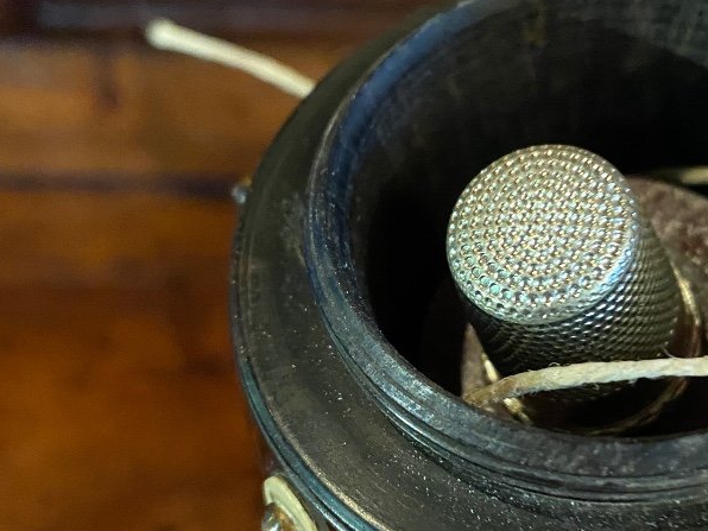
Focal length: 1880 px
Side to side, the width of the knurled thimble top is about 0.015 meters.
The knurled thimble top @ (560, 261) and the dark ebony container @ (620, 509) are 0.018 meters apart.
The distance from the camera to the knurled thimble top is 0.127 meters.
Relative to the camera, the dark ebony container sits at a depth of 0.120 meters.
